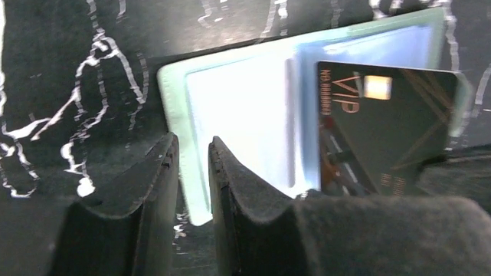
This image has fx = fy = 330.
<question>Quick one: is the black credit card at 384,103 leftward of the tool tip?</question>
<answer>no</answer>
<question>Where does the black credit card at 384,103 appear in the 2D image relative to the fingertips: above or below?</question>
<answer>above</answer>
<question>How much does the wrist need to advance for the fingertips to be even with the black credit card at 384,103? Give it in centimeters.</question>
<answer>approx. 0.7 cm</answer>
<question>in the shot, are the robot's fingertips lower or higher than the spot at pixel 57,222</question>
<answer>higher</answer>
